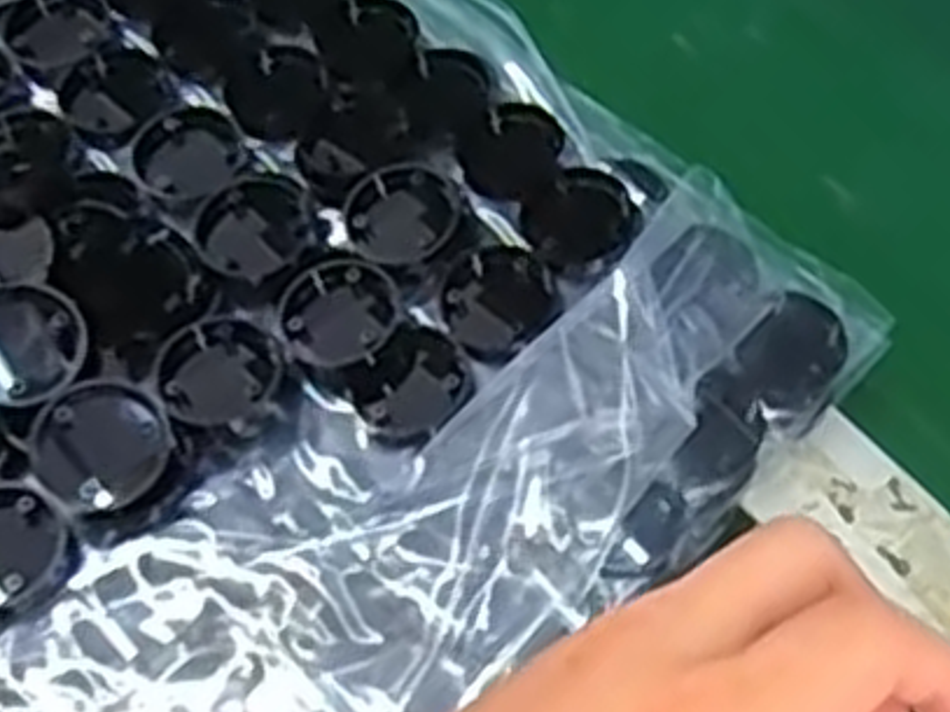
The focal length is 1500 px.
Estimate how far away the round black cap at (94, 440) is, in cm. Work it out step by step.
Opposite edges: (28, 448), (177, 448)
Real size ≈ 3.6 cm
Size in pixels = 177 - 28 = 149 px
Depth = focal length · real size / size in pixels = 1500 · 3.6 / 149 = 36.2 cm
